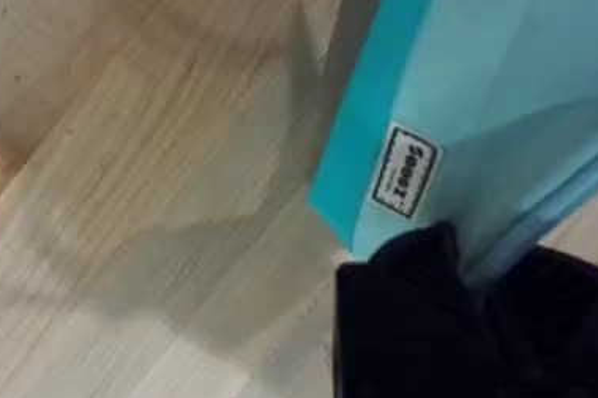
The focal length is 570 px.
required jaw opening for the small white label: 0.017 m
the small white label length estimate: 0.027 m
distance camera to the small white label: 0.195 m
